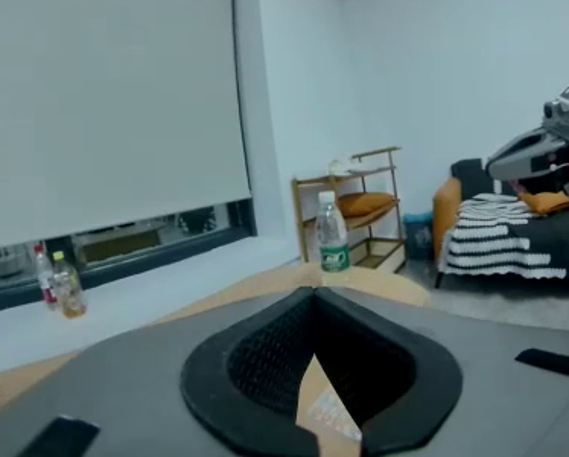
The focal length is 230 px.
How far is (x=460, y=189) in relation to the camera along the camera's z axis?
121.0 cm

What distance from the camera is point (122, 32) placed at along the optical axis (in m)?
0.642

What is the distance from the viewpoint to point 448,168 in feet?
4.503

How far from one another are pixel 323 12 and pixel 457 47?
1029 mm

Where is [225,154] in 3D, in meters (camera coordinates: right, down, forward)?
(-0.301, -0.363, 1.106)

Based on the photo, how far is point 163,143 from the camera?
0.887 meters

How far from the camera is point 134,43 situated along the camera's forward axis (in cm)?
69.3

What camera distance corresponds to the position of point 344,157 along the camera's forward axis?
146.5cm

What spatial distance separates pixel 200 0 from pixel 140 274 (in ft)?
4.598

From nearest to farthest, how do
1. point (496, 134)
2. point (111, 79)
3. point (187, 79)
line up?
point (111, 79) → point (187, 79) → point (496, 134)

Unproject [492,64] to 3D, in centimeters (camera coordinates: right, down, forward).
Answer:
(137.6, -100.6, 90.6)

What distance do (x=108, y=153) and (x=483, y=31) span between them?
2259 mm

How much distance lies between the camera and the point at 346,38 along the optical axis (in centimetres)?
142.4

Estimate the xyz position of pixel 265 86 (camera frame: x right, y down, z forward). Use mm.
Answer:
(-106, -687, 981)

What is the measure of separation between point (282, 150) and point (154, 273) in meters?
0.813

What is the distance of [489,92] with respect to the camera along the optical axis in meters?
0.996

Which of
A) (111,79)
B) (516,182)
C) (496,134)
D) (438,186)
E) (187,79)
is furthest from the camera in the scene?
(438,186)

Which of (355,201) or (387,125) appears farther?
(387,125)

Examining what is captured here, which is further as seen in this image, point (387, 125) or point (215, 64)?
point (387, 125)

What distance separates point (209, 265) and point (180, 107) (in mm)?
720

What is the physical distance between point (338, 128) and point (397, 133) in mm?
541

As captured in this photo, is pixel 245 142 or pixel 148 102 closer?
pixel 148 102

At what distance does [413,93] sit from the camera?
1.350 meters
